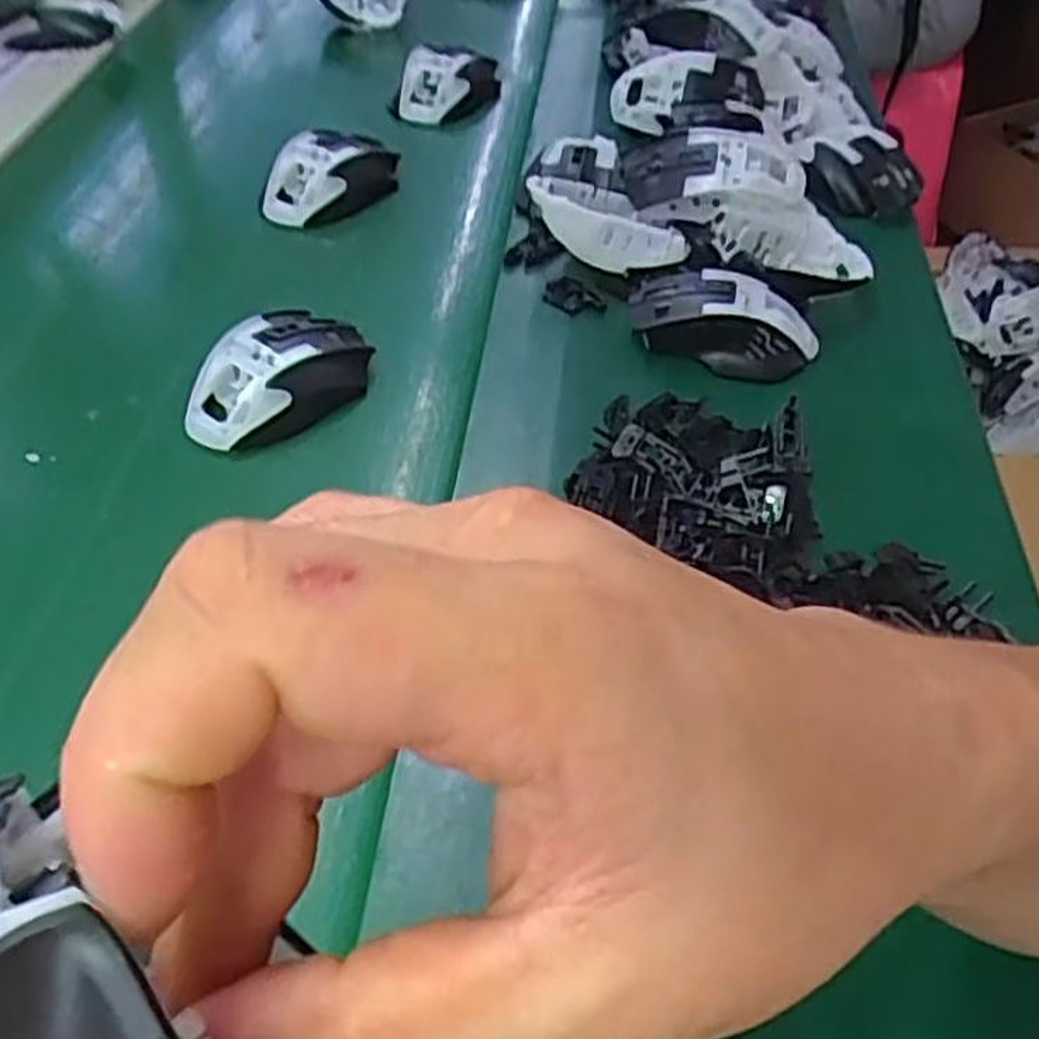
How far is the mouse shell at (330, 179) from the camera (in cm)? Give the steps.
Edges: (265, 184), (398, 184)
Actual size ≈ 9.8 cm
Apparent size = 398 - 265 = 133 px
Focal length ≈ 990 px
Distance from the camera = focal length × actual size / apparent size = 990 × 9.8 / 133 = 72.9 cm
